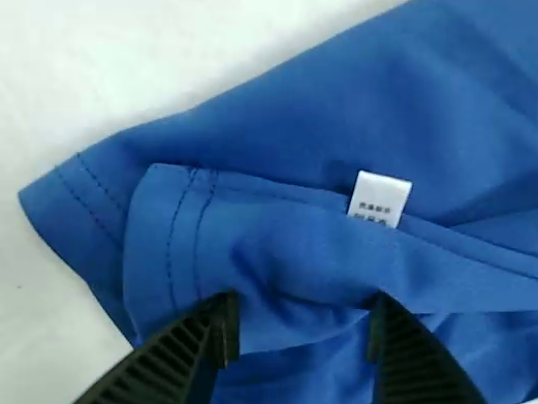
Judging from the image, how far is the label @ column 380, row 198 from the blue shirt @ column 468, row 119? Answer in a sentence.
The estimated distance from the blue shirt @ column 468, row 119 to the label @ column 380, row 198 is 3.2 cm.
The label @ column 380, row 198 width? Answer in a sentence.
The estimated width of the label @ column 380, row 198 is 1.5 cm.
